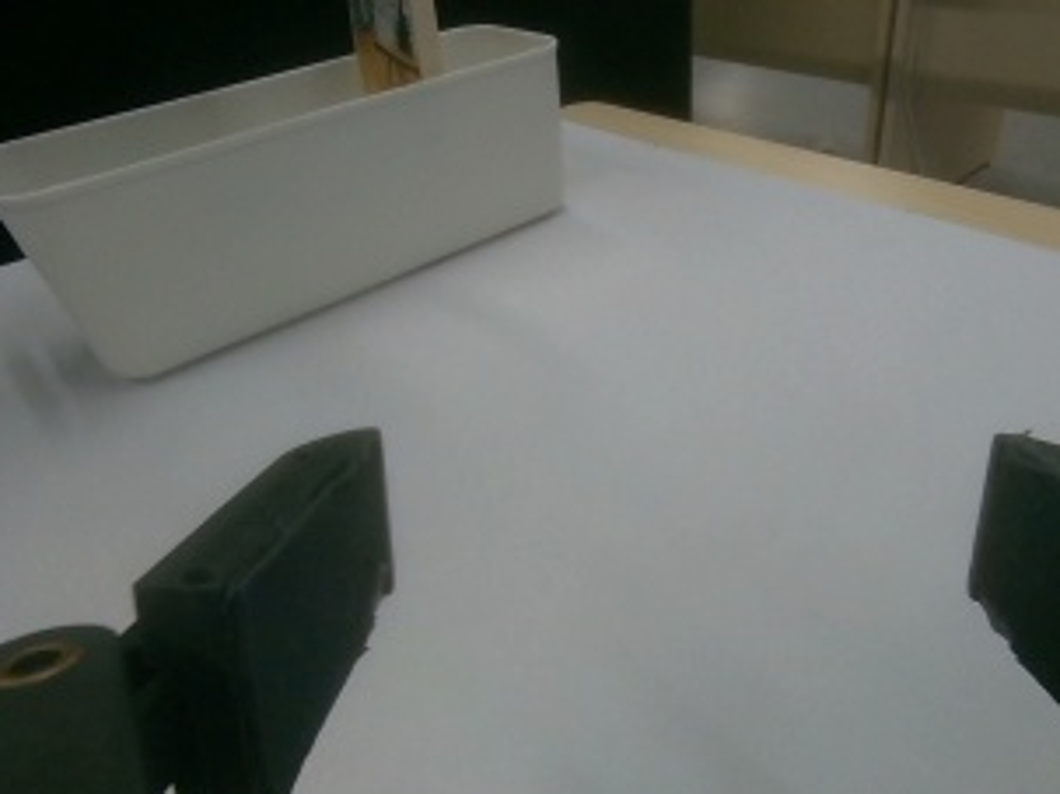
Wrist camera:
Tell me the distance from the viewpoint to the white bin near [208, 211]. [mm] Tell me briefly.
The white bin near [208, 211] sits 334 millimetres from the camera.
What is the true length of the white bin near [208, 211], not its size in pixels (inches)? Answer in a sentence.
Based on the photo, the length of the white bin near [208, 211] is estimated at 10 inches.
